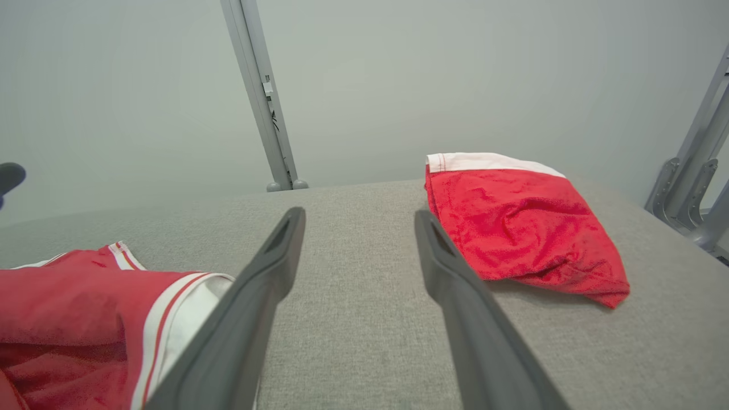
> whats closer to the camera the garment at column 74, row 307 or pixel column 522, row 139
A: pixel column 522, row 139
B: the garment at column 74, row 307
B: the garment at column 74, row 307
> Please report the distance between the lens and pixel column 574, row 393.
A: 23.5 centimetres
B: 16.6 centimetres
B: 16.6 centimetres
> Camera distance of pixel column 619, row 176?
A: 43.7 centimetres
B: 17.3 centimetres
C: 69.4 centimetres
D: 27.5 centimetres
C: 69.4 centimetres
> Can you tell me which is farther away, pixel column 672, row 121 or pixel column 465, row 16?
A: pixel column 672, row 121
B: pixel column 465, row 16
A: pixel column 672, row 121
> Need depth of pixel column 469, row 175 from the camera.
A: 29.1 centimetres
B: 49.6 centimetres
A: 29.1 centimetres
> what is distance of pixel column 183, row 105 to the camera
A: 103.2 centimetres
B: 167.5 centimetres
C: 63.6 centimetres
D: 271.7 centimetres
C: 63.6 centimetres
> how far between the garment at column 74, row 307 and pixel column 574, row 393
A: 54.2 centimetres
B: 33.0 centimetres
B: 33.0 centimetres
